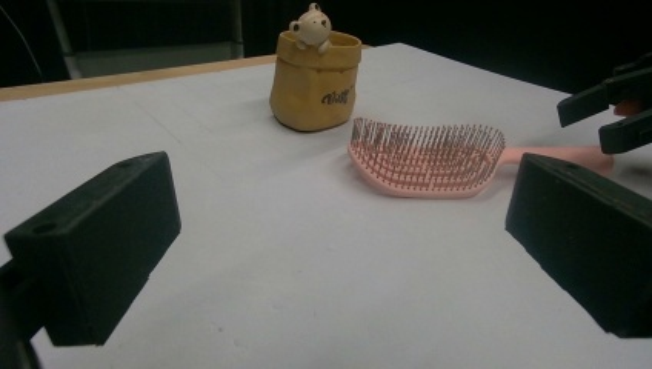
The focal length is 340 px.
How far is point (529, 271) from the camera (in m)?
0.20
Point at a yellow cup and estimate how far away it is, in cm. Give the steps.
Pixel: (312, 82)
Edges: (274, 75), (353, 86)
Span in the image = √((353 - 274)² + (86 - 75)²) = 80 px
Physical span ≈ 7.4 cm
Distance = focal length · physical span / span in the image = 340 · 7.4 / 80 = 31.4 cm
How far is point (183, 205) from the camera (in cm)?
21.3
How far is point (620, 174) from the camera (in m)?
0.31
